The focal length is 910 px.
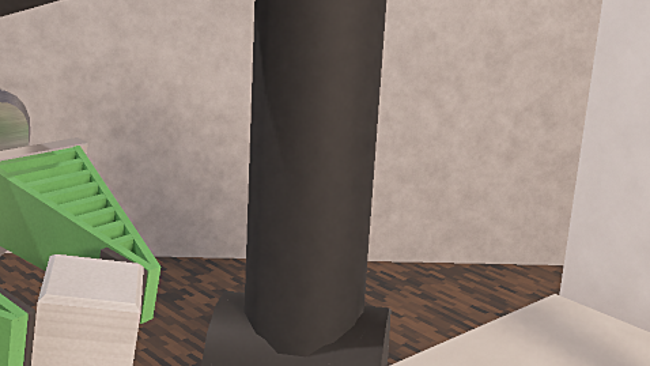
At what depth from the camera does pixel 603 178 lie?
3.119ft

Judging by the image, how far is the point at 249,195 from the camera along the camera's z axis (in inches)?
21.72

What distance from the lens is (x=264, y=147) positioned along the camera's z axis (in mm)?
530

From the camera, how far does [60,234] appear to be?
0.245 meters
